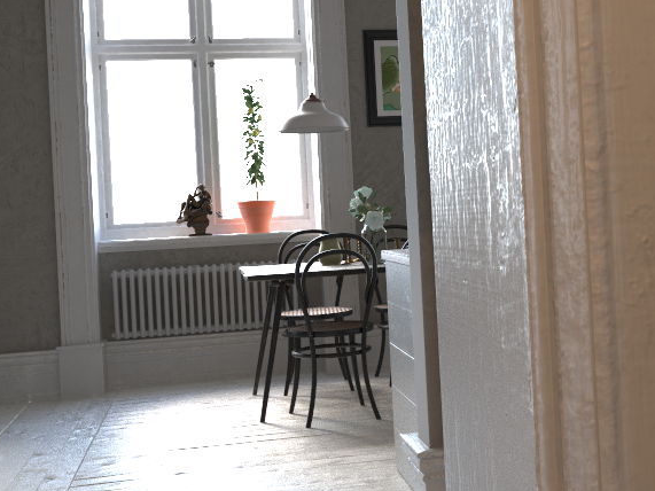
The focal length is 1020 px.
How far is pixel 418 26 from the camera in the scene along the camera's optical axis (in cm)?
304

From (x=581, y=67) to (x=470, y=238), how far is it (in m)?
0.26

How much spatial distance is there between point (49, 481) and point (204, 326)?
7.57 ft

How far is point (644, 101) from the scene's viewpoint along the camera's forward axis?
2.76 ft

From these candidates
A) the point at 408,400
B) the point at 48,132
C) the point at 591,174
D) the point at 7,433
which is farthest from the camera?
the point at 48,132

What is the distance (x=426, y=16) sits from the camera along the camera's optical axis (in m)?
1.19

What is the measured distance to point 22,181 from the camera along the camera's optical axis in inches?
245

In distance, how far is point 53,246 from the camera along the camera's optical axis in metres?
6.24

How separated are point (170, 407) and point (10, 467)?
1.22 m

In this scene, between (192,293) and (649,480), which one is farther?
(192,293)

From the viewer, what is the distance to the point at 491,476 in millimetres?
1019

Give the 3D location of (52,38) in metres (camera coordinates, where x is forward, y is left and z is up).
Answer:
(6.18, 1.60, 1.22)

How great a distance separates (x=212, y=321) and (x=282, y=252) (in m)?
0.61

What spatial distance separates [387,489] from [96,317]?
3.03 meters

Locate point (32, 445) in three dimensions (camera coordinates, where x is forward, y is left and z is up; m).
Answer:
(4.99, 1.35, -0.93)

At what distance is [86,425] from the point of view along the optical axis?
5.38 meters

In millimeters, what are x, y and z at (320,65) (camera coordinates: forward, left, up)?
(6367, 41, 1123)

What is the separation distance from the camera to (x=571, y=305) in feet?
2.76

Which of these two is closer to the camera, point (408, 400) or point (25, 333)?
point (408, 400)

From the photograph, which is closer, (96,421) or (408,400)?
(408,400)

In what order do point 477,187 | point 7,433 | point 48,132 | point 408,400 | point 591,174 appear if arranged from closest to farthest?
point 591,174
point 477,187
point 408,400
point 7,433
point 48,132

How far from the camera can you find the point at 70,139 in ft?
20.4

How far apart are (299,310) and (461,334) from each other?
503 cm
